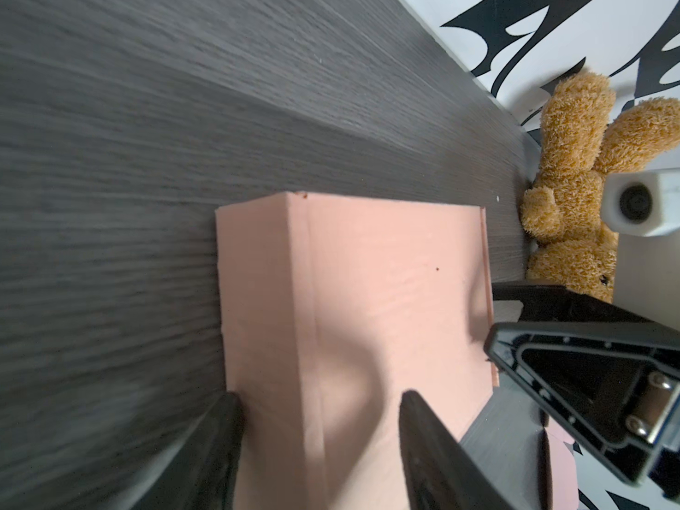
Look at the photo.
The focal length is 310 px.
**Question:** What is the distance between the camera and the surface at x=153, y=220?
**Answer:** ~89 millimeters

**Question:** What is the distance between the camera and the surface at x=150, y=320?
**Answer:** ~89 millimeters

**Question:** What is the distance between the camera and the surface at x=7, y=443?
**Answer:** ~67 millimeters

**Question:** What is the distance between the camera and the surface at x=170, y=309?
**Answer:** ~93 millimeters

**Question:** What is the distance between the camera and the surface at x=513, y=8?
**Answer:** ~283 millimeters

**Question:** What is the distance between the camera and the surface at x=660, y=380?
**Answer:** ~142 millimeters

